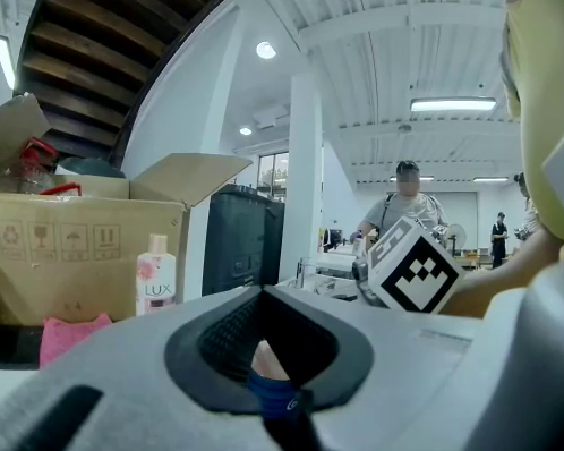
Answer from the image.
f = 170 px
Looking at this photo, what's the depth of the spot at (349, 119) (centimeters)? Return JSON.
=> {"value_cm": 247.5}
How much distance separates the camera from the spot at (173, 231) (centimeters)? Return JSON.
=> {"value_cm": 33.6}
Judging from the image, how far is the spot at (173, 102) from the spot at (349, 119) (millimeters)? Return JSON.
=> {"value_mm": 2643}
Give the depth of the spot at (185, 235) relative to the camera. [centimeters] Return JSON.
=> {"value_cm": 62.9}
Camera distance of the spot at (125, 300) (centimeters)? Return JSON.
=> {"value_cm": 26.3}
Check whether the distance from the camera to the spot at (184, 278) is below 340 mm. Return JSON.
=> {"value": false}
